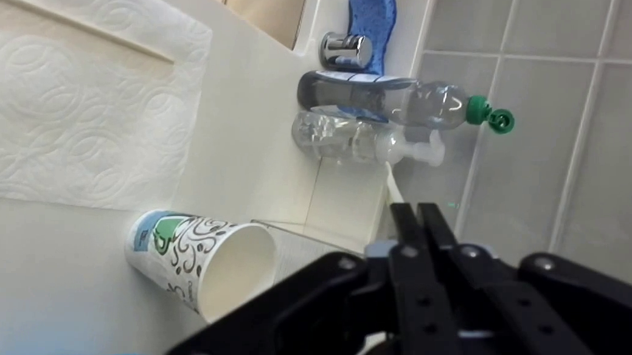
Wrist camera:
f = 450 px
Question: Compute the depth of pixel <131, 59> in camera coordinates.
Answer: 36.8 centimetres.

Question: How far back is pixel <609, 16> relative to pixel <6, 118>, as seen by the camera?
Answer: Something like 16.1 centimetres.

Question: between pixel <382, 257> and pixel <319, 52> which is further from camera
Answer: Pixel <319, 52> is the more distant one.

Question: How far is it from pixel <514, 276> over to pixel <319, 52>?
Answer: About 48.9 centimetres, straight-line.

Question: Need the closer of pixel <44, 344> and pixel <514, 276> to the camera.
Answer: That's pixel <514, 276>.

